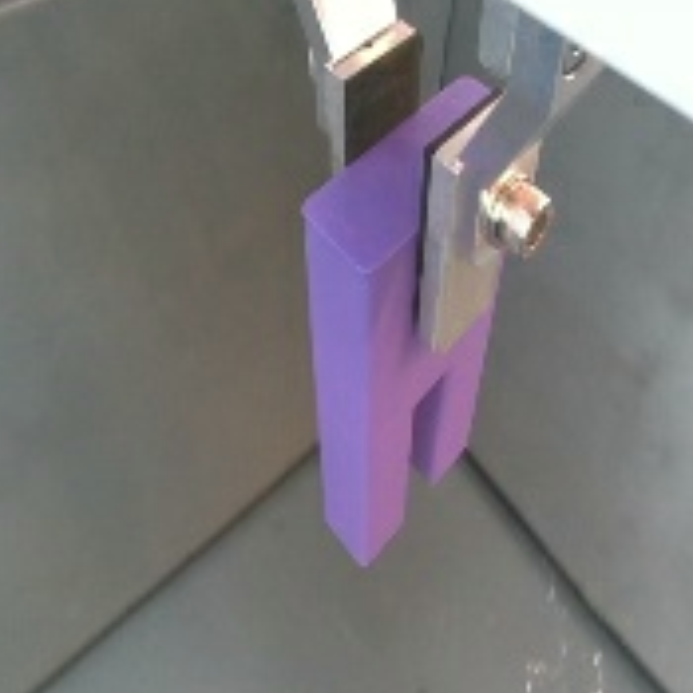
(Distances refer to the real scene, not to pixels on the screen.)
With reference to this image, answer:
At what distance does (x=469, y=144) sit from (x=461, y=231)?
1.4 cm

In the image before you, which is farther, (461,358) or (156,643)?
(156,643)

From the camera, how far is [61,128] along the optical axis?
28.6 centimetres

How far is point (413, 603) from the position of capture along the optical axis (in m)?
0.325

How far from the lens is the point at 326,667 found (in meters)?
0.307

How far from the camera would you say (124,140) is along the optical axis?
0.985ft

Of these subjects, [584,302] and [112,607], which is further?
[584,302]

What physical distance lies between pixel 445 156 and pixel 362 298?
1.12 inches

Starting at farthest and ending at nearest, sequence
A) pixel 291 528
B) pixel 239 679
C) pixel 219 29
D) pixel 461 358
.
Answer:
pixel 291 528
pixel 219 29
pixel 239 679
pixel 461 358

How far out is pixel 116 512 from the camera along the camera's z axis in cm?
30.4

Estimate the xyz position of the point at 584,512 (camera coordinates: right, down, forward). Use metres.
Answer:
(0.128, 0.067, 0.326)

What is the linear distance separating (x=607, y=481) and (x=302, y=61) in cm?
23.7

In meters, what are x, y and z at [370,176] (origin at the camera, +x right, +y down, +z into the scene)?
(0.005, -0.028, 0.139)

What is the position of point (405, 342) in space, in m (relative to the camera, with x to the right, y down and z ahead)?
(0.015, -0.001, 0.151)

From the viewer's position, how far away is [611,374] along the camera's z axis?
0.326 m

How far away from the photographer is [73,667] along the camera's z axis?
0.301m

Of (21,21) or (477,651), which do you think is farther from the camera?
(477,651)

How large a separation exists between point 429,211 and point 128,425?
8.80 inches

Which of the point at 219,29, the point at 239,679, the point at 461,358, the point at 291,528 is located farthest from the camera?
the point at 291,528

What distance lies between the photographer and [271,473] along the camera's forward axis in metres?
0.350

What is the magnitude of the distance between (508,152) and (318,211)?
0.043m

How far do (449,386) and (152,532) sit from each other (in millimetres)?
190

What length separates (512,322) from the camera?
358 millimetres
